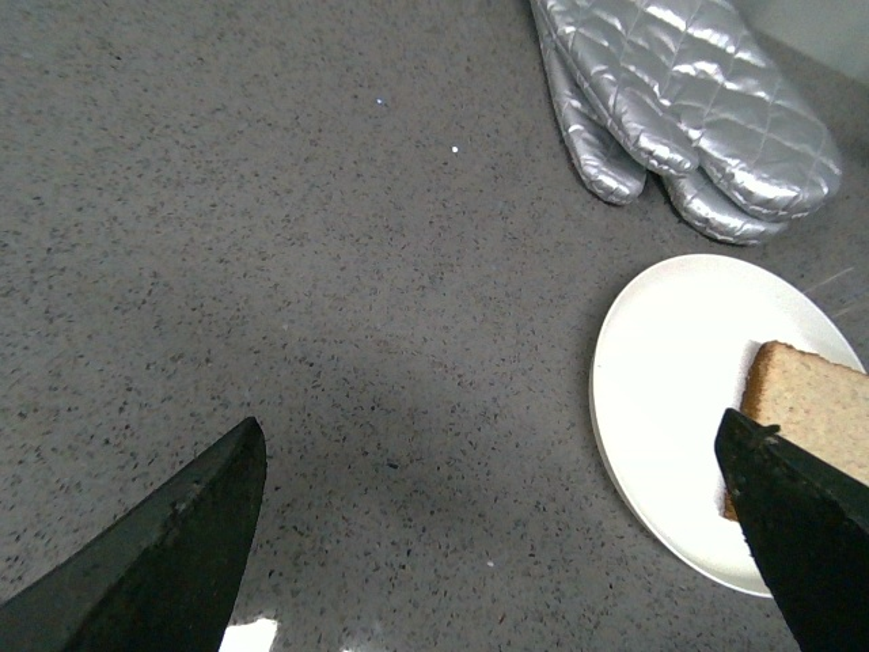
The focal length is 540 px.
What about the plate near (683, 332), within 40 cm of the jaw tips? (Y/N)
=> Y.
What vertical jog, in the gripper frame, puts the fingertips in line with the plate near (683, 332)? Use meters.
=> 0.094 m down.
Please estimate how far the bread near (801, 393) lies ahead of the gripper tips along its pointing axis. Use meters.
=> About 0.172 m.
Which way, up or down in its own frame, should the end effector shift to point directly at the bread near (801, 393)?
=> Down.
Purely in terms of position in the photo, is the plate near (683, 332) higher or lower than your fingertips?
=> Higher.
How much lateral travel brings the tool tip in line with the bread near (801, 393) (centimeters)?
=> 20.3 cm right.
